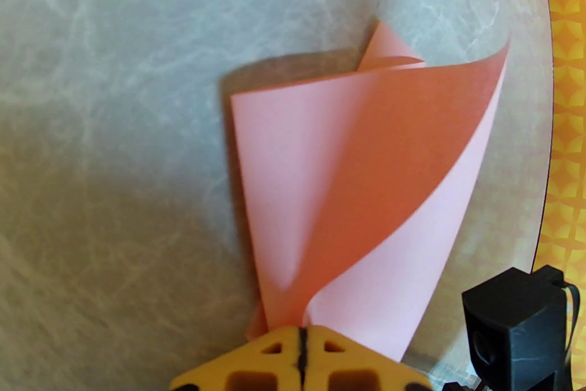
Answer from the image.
What's the camera's distance to the paper located at (360, 166)?
A. 18.3 cm B. 9.2 cm C. 71.7 cm D. 36.2 cm
Answer:
B
To aim straight at the paper located at (360, 166), how far up or down in the gripper frame should the gripper travel?
A. 3.7 cm up B. 3.7 cm down
Answer:
A
which way to nudge the arm for the paper located at (360, 166), left or right
A. right B. left
Answer:
A
